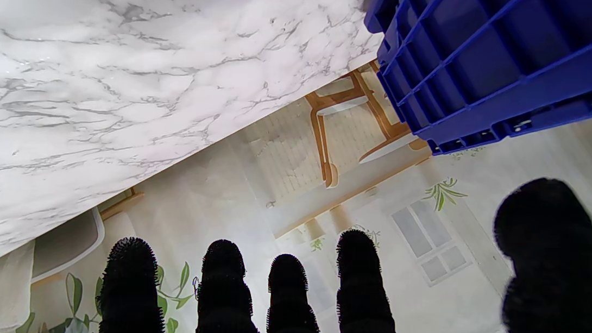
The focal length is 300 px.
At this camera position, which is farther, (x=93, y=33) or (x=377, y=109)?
(x=377, y=109)

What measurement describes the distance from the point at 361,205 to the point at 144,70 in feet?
1.578

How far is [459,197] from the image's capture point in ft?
1.980

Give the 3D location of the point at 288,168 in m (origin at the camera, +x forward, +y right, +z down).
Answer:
(0.566, -0.014, 0.005)

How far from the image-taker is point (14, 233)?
1.334 feet

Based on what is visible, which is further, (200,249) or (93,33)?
(200,249)

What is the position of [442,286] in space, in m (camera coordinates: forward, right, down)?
(0.556, 0.280, 0.229)

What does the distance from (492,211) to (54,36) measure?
2.304 feet

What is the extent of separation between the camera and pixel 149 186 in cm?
50.6

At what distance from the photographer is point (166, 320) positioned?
45.9 centimetres

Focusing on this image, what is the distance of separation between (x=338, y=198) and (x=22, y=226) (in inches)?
19.85

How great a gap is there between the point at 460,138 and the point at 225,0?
0.175m

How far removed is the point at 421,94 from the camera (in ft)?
0.701

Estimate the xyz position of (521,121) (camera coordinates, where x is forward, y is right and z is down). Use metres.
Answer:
(0.134, 0.101, -0.020)

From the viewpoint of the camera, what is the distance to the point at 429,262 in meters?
0.568

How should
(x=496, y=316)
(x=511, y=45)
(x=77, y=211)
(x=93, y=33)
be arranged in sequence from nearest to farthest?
(x=511, y=45) → (x=93, y=33) → (x=77, y=211) → (x=496, y=316)

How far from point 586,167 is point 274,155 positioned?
2.227 feet

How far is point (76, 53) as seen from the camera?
0.165 metres

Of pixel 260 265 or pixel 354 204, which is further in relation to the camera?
pixel 354 204

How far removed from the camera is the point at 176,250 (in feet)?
1.602

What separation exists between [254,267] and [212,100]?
1.073ft

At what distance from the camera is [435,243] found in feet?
1.897

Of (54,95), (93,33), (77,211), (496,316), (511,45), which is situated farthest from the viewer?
(496,316)
